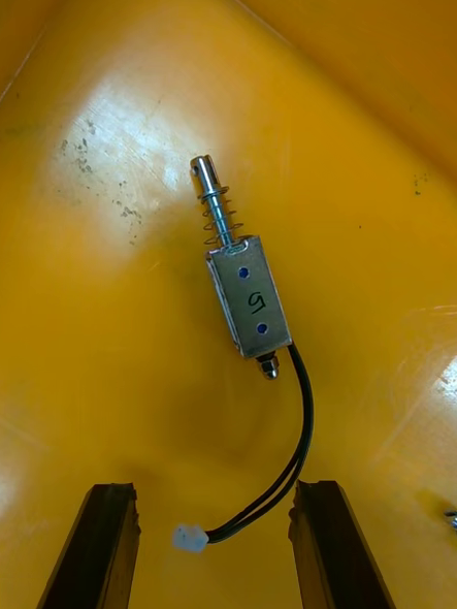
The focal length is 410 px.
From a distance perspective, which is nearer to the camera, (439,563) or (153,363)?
(153,363)

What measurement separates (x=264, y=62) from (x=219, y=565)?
0.501ft

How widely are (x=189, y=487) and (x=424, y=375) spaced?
0.271 ft

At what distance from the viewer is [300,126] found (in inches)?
4.53

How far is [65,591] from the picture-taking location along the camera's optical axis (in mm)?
71

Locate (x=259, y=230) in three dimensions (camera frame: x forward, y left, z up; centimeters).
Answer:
(11.7, -0.9, 2.1)

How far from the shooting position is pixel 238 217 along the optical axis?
11.6 cm

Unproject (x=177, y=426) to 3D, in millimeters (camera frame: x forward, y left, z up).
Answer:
(122, 15, -37)

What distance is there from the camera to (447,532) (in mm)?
140

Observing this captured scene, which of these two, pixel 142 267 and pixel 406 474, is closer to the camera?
pixel 142 267

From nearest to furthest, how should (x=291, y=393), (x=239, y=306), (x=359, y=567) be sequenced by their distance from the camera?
1. (x=359, y=567)
2. (x=239, y=306)
3. (x=291, y=393)

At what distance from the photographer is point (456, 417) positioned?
13.4 centimetres

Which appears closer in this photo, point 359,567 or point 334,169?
point 359,567

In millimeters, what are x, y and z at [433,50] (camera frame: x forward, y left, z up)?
(90, -45, 56)

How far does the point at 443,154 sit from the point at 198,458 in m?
0.114

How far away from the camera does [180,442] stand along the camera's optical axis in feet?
0.402

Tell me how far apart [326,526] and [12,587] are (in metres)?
0.103

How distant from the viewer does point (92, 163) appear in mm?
109

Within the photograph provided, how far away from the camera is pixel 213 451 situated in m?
0.124

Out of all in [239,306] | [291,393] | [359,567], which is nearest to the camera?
[359,567]

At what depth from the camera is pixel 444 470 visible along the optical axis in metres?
0.136

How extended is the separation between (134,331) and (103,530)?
0.051 m
